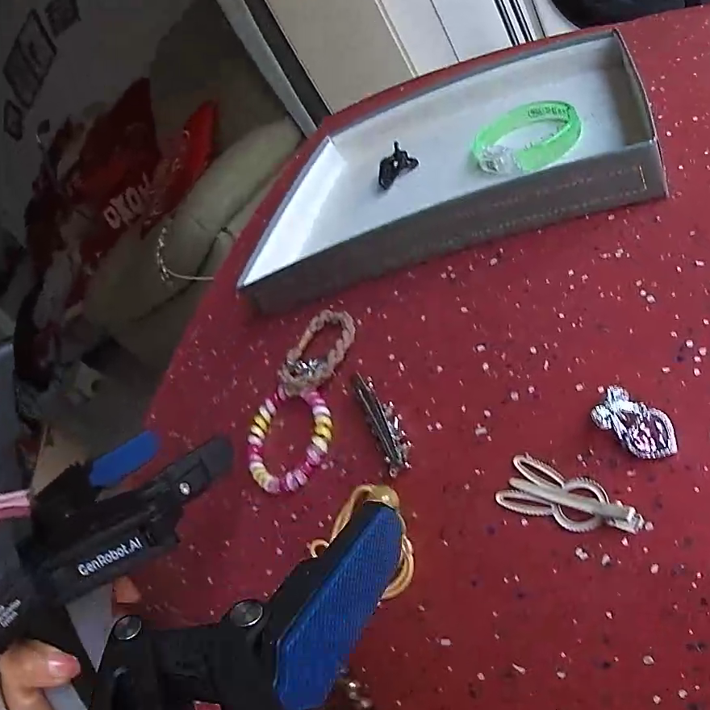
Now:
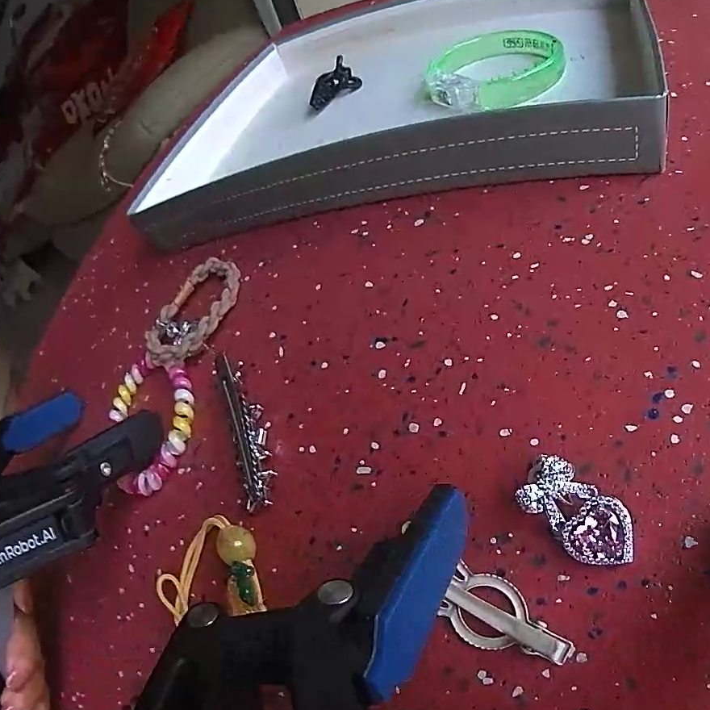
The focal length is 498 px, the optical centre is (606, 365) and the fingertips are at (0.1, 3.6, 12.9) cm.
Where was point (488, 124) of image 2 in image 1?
[531, 182]
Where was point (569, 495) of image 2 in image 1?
[627, 412]
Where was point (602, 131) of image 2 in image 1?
[617, 174]
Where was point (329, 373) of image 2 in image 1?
[445, 374]
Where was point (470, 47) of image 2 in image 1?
[502, 121]
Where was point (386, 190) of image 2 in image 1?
[461, 241]
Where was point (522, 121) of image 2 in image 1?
[557, 176]
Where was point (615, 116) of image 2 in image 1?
[625, 161]
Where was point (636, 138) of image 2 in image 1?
[642, 174]
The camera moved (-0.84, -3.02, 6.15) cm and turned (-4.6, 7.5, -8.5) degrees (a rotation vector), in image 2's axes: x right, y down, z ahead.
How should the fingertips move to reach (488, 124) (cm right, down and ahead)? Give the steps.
In image 1: (531, 182)
Lens distortion: too large to triangulate
Estimated depth ≈ 16.4 cm
Right of the camera ≈ -4.4 cm
Down from the camera ≈ -8.9 cm
Offset = (right, down, depth) - fingertips = (-4.4, -8.9, 16.4) - (0.1, 3.6, 12.9) = (-4.5, -12.5, 3.5) cm
Between the fingers? no
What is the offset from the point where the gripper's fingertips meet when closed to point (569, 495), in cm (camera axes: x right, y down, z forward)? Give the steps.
In image 1: (627, 412)
Lens distortion: small
With the camera's turn undone = (627, 412) rotated by (4.6, -7.5, 8.5) degrees = (558, 370)
Shift in y = 370 - 495 = -125 px
Pixels from centre = 370 - 365 = 5 px
Depth = (focal length · move down - pixels from centre · move ahead) / shift = (498 · (-3.02) - 5 · 6.15) / (-125) = (-1503.96 - 30.75) / (-125) = -1534.71 / (-125) = 12.3 cm
Right of the camera = (x - centre x) · depth / focal length = (569 - 606) · 12.3 / 498 = -0.9 cm
Down from the camera = (y - centre y) · depth / focal length = (495 - 365) · 12.3 / 498 = 3.2 cm
Offset = (right, down, depth) - fingertips = (-0.9, 3.2, 12.3) - (0.1, 3.6, 12.9) = (-1.0, -0.4, -0.6) cm
Between the fingers? yes
